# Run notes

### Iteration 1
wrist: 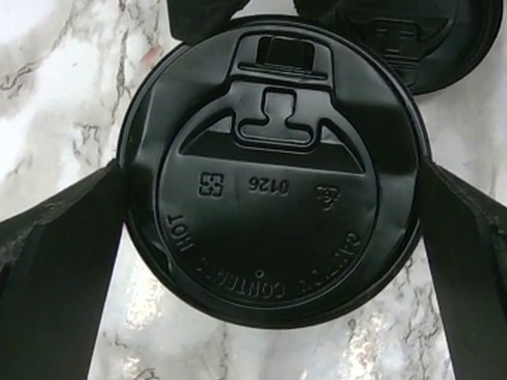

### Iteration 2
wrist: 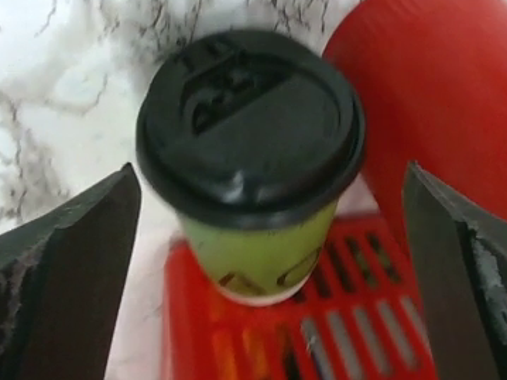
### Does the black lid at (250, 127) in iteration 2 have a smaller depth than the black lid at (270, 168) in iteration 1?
No

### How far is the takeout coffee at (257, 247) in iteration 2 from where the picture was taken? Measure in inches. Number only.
8.5

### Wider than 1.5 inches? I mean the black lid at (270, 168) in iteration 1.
Yes

